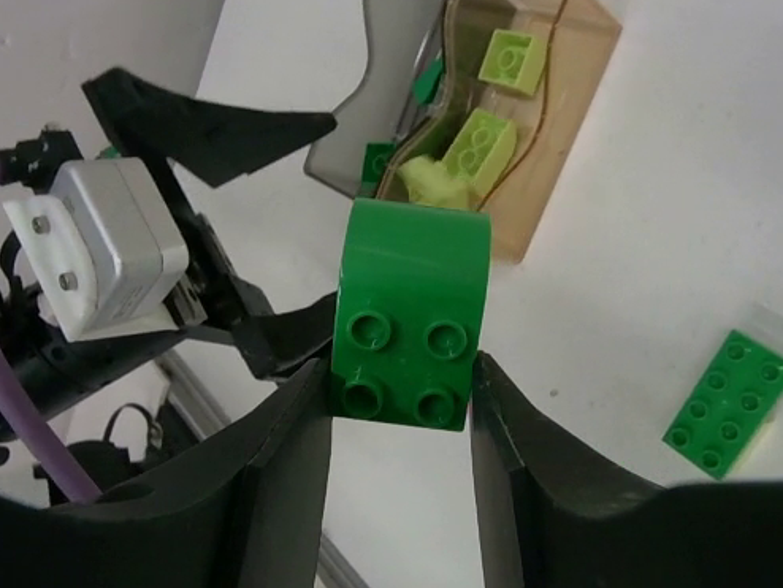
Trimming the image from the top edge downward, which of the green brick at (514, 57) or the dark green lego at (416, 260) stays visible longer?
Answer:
the dark green lego
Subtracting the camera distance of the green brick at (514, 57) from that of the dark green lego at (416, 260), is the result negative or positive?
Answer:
negative
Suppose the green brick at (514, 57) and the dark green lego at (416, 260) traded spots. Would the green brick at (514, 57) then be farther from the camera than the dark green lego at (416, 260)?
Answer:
no
